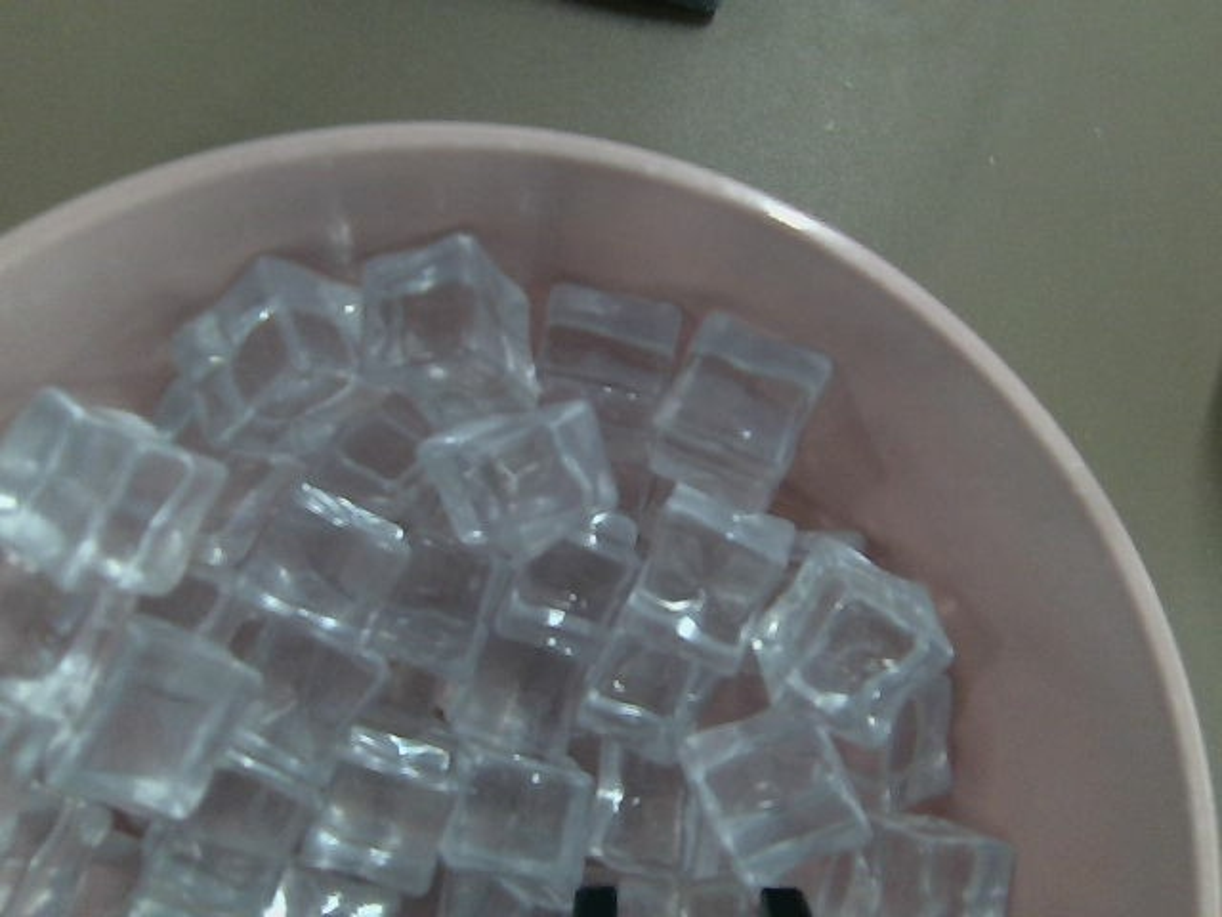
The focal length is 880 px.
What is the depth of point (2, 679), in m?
0.13
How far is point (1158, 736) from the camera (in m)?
0.13
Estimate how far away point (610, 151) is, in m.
0.12
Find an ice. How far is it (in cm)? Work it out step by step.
Location: (732, 415)
Endpoints: (701, 487), (768, 337)
Span in pixels = sqrt((768 - 701)^2 + (487 - 337)^2) = 164 px
Physical span ≈ 2.7 cm
Distance = focal length * physical span / span in pixels = 880 * 2.7 / 164 = 14.5 cm
